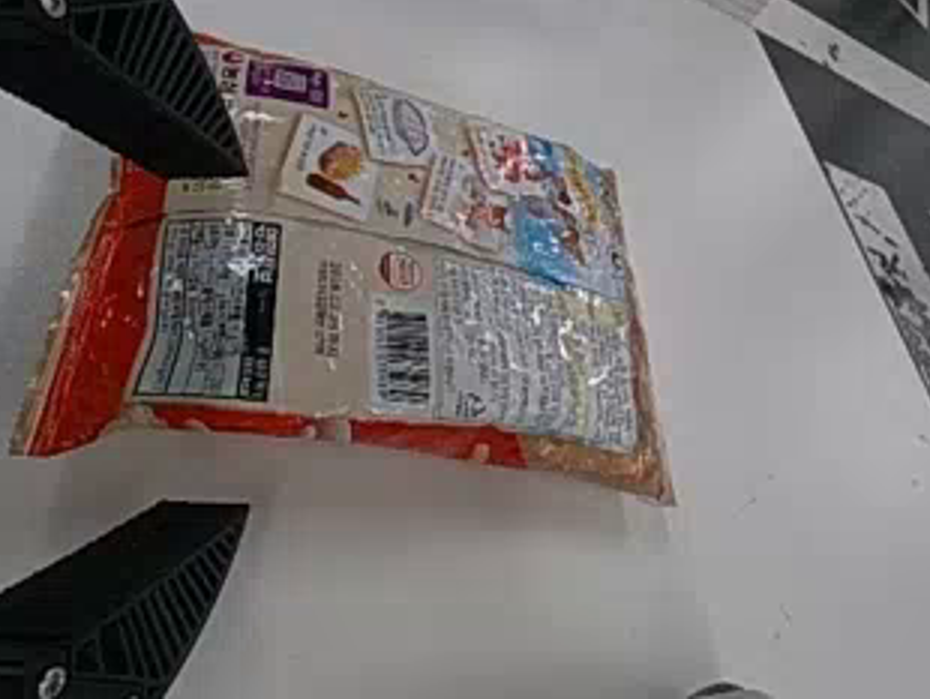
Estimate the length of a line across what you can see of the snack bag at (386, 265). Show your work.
Real span ≈ 20.2 cm
Endpoints: (85, 243), (630, 284)
Span in pixels = √((630 − 85)² + (284 − 243)²) = 547 px
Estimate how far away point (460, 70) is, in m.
0.384
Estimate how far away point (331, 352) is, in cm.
19.4
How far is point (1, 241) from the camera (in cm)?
21.1
